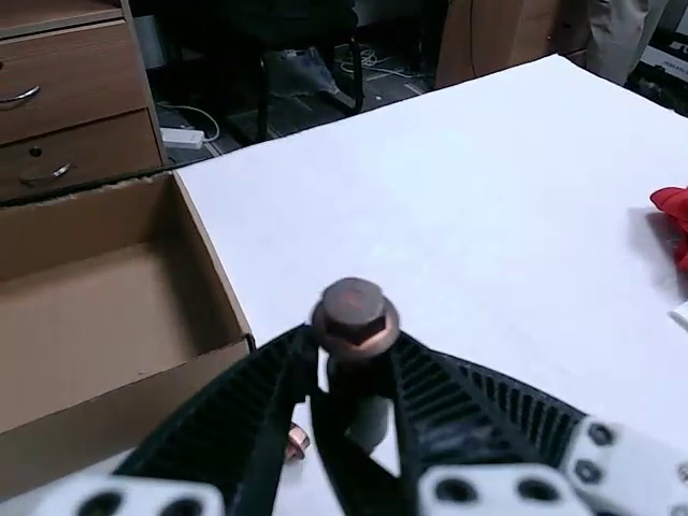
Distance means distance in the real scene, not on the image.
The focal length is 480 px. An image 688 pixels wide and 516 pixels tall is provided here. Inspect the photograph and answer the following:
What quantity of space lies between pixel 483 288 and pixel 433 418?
0.256 m

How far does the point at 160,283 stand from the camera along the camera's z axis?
1.055 feet

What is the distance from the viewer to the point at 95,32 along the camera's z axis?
926 millimetres

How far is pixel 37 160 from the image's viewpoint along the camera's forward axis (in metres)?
1.015

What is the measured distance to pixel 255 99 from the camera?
1867 millimetres

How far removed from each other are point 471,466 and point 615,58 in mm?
2059

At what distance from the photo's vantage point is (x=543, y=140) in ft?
1.576

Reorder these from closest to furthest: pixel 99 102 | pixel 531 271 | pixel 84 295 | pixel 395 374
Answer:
pixel 395 374 < pixel 84 295 < pixel 531 271 < pixel 99 102

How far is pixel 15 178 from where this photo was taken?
3.332 ft

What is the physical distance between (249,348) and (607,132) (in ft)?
1.445

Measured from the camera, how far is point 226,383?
104mm

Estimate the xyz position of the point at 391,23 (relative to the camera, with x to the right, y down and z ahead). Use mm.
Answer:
(232, -1158, 2400)

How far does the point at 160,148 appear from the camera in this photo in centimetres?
116.7

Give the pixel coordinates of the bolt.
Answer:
(355, 310)

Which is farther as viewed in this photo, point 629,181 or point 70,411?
point 629,181

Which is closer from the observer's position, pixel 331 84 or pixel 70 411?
pixel 70 411

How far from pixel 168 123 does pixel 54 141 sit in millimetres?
743

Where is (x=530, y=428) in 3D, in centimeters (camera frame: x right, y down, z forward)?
(4.0, 3.7, 10.6)
